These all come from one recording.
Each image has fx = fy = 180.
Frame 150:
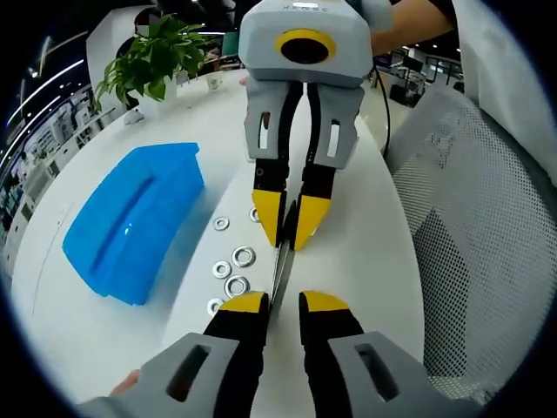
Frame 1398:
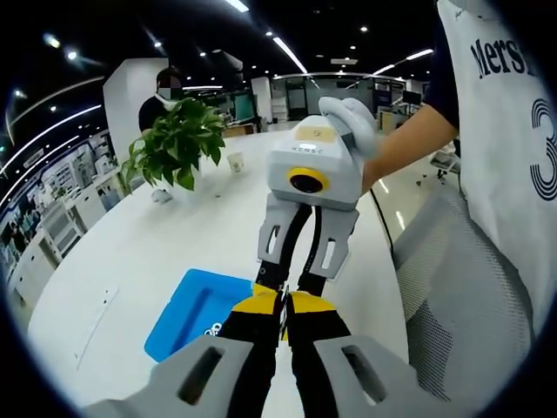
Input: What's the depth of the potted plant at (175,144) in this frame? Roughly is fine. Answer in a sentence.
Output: That's 41 centimetres.
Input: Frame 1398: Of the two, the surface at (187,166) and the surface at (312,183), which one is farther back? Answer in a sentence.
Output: The surface at (187,166) is more distant.
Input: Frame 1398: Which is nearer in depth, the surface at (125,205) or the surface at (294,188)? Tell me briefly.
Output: The surface at (294,188).
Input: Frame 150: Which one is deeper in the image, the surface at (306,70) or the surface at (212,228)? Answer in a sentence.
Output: It's the surface at (212,228).
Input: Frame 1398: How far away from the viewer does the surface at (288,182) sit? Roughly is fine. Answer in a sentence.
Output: The surface at (288,182) sits about 13 centimetres away.
